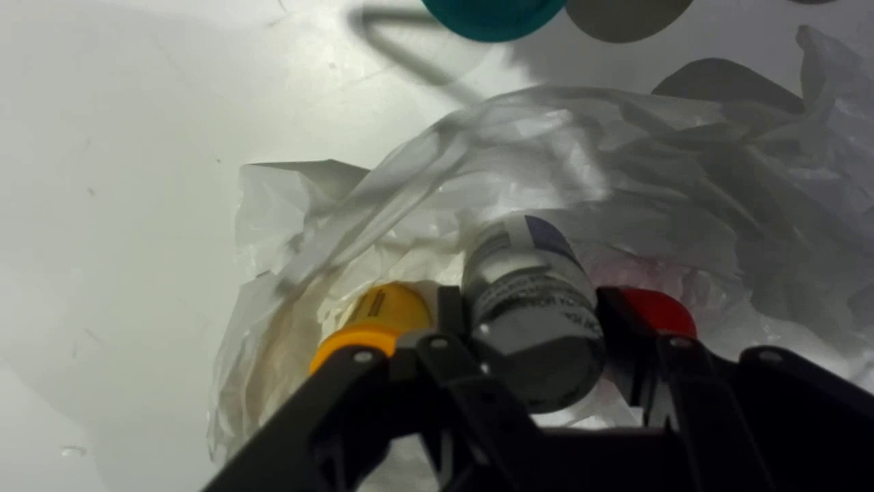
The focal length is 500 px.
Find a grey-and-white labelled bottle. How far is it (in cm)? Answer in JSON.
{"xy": [532, 281], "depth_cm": 14.7}
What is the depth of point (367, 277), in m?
0.239
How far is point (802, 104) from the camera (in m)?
0.201
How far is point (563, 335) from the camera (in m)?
0.142
